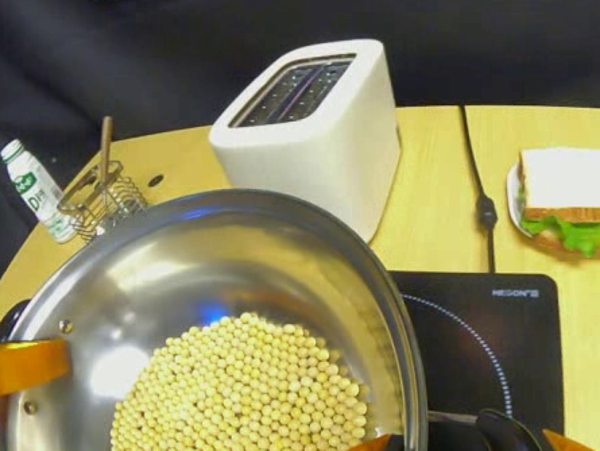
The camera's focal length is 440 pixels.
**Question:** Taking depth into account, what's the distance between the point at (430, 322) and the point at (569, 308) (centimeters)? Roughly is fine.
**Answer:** I get 12 cm.

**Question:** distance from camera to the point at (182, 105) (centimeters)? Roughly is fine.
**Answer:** The point at (182, 105) sits about 90 cm away.

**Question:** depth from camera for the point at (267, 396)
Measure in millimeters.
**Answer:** The point at (267, 396) sits about 215 mm away.

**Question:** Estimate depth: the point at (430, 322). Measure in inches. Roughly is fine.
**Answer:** I'd say 12 in.

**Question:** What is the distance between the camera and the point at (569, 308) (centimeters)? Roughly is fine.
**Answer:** 30 cm from the camera.

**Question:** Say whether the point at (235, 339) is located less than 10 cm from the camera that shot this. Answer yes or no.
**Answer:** No

